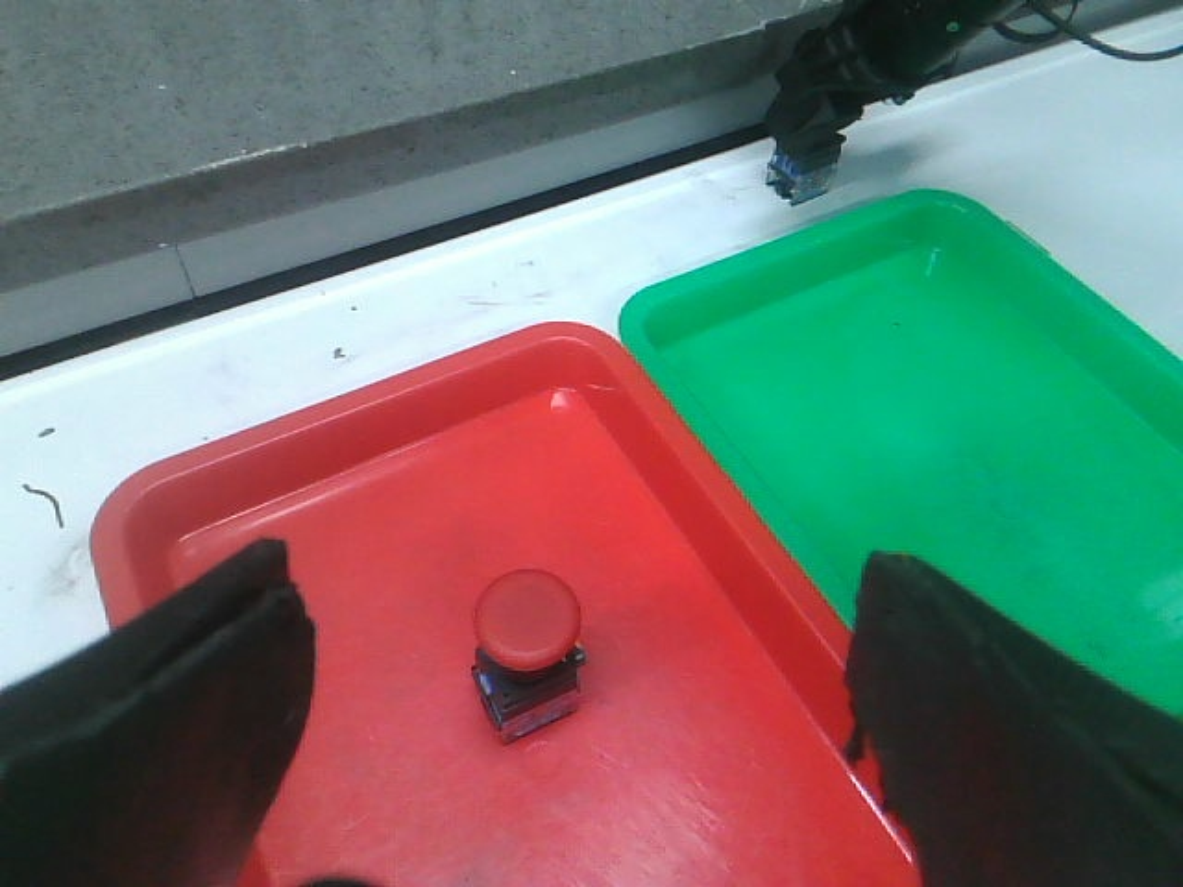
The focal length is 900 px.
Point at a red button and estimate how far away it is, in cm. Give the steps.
Pixel: (527, 614)
Opposite edges: (475, 620), (579, 620)
Apparent span = 579 - 475 = 104 px
True span ~ 3.6 cm
Distance = focal length * true span / apparent span = 900 * 3.6 / 104 = 31.2 cm
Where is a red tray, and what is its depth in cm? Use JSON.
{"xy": [524, 451], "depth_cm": 46.0}
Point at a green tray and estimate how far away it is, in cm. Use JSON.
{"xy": [906, 383], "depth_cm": 50.1}
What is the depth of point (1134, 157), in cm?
64.5
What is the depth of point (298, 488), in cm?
43.7
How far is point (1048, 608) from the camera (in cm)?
41.6
